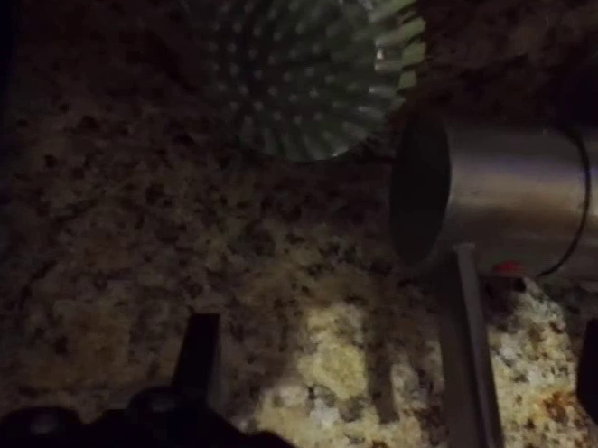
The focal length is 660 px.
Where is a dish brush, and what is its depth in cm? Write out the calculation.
Position in the image: (308, 21)
Edges: (203, 65), (423, 21)
Apparent span = √((423 − 203)² + (65 − 21)²) = 224 px
True span ≈ 6.4 cm
Depth = focal length × true span ÷ apparent span = 660 × 6.4 ÷ 224 = 18.9 cm
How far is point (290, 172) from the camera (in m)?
0.246
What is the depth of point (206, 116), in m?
0.248
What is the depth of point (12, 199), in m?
0.217
